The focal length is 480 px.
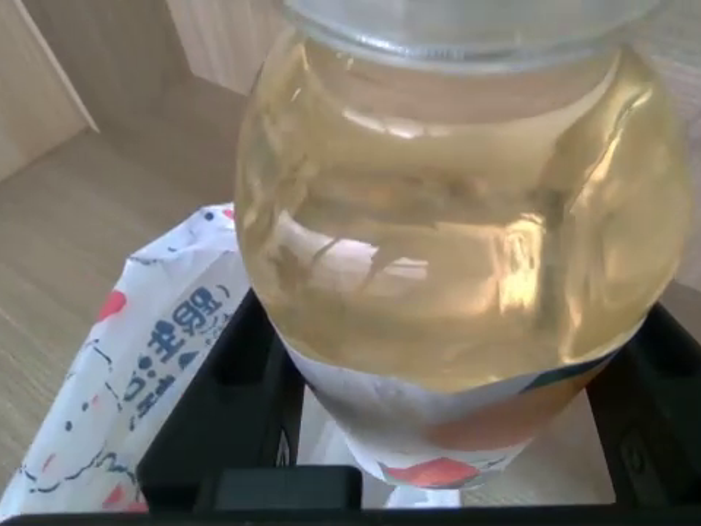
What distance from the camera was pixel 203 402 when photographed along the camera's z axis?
0.265ft

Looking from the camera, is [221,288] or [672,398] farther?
[221,288]

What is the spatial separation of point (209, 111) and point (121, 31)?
115 millimetres

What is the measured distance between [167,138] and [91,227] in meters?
0.14

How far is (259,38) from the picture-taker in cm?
50.3

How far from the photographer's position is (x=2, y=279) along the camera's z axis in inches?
17.44

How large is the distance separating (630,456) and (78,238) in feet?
1.63

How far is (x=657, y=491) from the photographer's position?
0.07 metres

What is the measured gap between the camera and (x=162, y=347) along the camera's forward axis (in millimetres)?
331

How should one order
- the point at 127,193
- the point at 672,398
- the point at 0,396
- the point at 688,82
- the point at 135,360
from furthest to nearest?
the point at 127,193
the point at 0,396
the point at 135,360
the point at 688,82
the point at 672,398

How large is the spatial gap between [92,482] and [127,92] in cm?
44.1

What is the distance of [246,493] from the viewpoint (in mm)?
64

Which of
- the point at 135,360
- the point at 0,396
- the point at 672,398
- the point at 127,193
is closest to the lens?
the point at 672,398

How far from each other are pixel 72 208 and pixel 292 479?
20.10 inches

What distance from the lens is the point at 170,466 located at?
2.81 inches

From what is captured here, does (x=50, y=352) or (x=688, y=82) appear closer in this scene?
(x=688, y=82)

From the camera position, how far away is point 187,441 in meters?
0.07

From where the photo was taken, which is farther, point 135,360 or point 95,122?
point 95,122

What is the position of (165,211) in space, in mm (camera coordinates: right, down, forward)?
(-181, -52, 486)

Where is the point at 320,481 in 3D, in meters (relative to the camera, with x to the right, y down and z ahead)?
(-0.004, 0.029, 0.065)

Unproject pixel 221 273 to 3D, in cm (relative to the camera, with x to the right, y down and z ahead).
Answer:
(-9.2, 0.8, 35.2)

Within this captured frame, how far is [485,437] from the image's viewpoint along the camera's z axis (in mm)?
85
